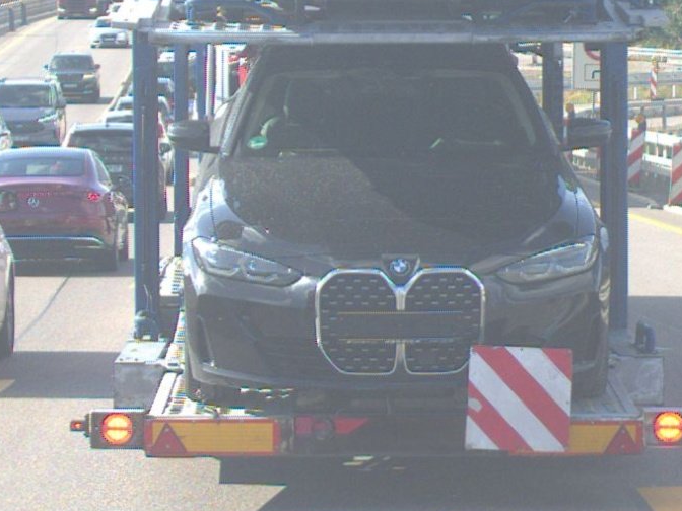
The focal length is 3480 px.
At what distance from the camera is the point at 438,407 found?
1587 cm

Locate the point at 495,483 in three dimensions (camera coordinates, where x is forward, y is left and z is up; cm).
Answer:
(1600, -71, -104)

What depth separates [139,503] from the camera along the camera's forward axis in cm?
1541

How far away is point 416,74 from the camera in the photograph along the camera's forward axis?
626 inches

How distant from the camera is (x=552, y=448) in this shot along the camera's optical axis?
14.1m

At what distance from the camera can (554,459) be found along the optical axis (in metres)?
14.1

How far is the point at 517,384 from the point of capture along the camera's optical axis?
14.1 metres

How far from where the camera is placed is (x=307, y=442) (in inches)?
556

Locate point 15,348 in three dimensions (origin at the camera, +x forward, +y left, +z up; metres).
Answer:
(25.52, 2.38, -0.67)

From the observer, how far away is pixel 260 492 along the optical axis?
1527 centimetres

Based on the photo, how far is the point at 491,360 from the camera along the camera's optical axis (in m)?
13.9

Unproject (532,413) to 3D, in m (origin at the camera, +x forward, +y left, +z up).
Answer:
(14.15, -0.78, -0.64)
